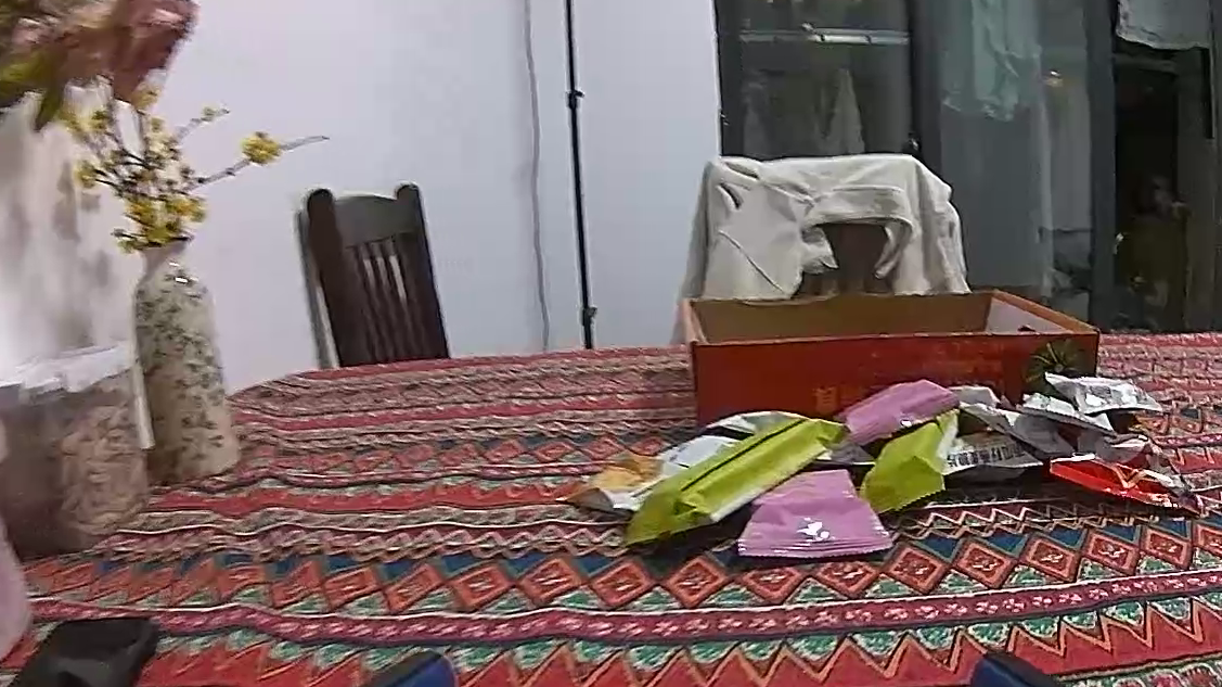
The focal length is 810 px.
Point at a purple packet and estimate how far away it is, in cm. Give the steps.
Pixel: (904, 405)
Edges: (848, 428), (946, 388)
Apparent span = sqrt((946 - 848)^2 + (428 - 388)^2) = 106 px
Physical span ≈ 6.9 cm
Distance = focal length * physical span / apparent span = 810 * 6.9 / 106 = 52.7 cm
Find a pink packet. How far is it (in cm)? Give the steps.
Pixel: (814, 517)
Edges: (749, 521), (871, 509)
Apparent span = sqrt((871 - 749)^2 + (521 - 509)^2) = 123 px
Physical span ≈ 6.4 cm
Distance = focal length * physical span / apparent span = 810 * 6.4 / 123 = 42.1 cm
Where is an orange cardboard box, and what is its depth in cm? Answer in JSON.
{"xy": [796, 356], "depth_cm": 58.4}
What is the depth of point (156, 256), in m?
0.508
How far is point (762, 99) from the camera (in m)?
2.161
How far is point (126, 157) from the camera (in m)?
0.480
